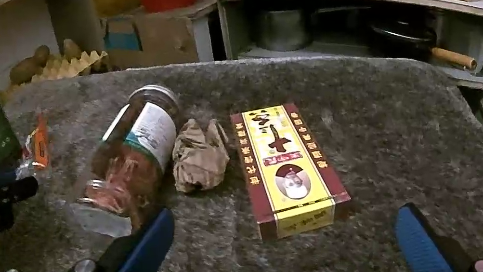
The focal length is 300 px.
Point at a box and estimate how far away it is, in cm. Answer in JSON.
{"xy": [296, 191], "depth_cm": 18.2}
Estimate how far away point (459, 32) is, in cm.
64.7
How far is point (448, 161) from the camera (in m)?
0.21
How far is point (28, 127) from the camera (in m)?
0.30
